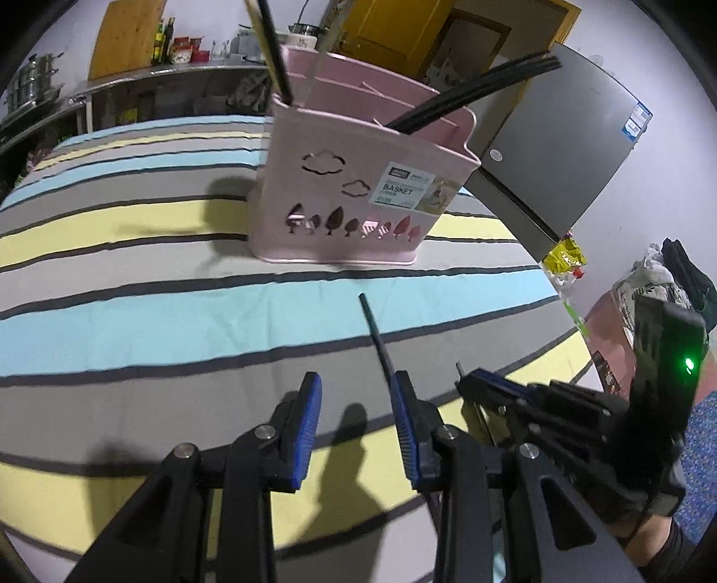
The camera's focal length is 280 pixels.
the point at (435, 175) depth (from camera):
16.4cm
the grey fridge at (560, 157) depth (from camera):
73.1cm
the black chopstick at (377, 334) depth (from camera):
17.9cm
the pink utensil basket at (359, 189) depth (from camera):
16.2cm
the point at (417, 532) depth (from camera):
11.2cm
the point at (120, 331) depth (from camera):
11.6cm
